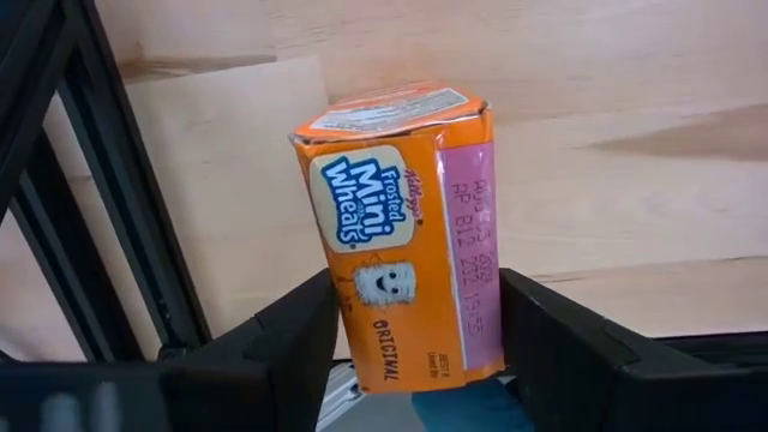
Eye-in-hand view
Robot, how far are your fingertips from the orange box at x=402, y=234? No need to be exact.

0.03 m, roughly.

